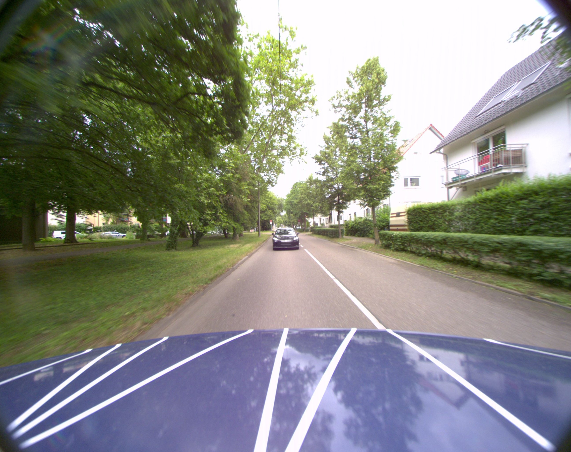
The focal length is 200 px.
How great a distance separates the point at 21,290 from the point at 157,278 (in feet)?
12.2

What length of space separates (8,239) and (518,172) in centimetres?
3913

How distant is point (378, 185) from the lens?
11.8 metres

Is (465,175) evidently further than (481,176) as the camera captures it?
Yes

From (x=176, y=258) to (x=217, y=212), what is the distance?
5419 mm

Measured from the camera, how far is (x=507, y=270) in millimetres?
5132

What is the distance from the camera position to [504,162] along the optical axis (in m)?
9.66

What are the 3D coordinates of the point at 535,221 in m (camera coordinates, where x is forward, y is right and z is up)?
(6.95, 8.63, 0.22)

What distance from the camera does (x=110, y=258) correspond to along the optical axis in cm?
1162

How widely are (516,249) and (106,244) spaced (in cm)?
2655

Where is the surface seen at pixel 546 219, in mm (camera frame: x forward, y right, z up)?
(6511, 8428, 275)

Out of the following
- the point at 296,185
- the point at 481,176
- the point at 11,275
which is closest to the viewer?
the point at 11,275

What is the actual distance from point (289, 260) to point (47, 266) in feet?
36.2

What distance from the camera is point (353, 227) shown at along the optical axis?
25.0 metres

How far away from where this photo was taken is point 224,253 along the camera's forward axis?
39.8 ft

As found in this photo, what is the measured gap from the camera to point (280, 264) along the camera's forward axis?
903 centimetres

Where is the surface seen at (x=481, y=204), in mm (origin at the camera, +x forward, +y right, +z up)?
(8860, 8588, 1060)

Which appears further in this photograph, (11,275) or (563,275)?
(11,275)

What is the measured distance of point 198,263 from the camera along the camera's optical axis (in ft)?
28.9

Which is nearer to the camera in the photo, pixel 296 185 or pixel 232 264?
pixel 232 264

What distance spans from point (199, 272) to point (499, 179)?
15153mm

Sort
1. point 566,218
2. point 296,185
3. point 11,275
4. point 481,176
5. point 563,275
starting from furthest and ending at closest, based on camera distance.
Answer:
point 296,185 > point 481,176 > point 11,275 > point 566,218 > point 563,275

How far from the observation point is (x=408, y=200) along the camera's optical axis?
21477 millimetres
